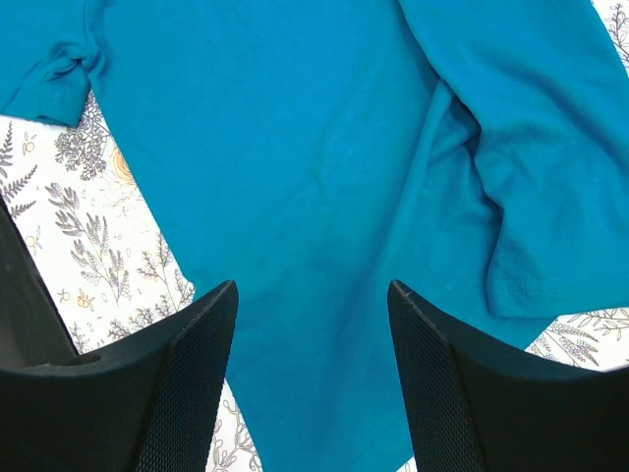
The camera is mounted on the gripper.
**Question:** For my depth test, please say which of pixel column 85, row 265 and pixel column 89, row 362 is the farther object.
**Answer:** pixel column 85, row 265

**Question:** Give me the range from the camera to pixel column 475, row 367. Report lengths in centimetres. Round it.
**Answer:** 7

**Question:** what is distance of pixel column 350, row 278 to the camera
Report lengths in centimetres. Round it.
**Answer:** 25

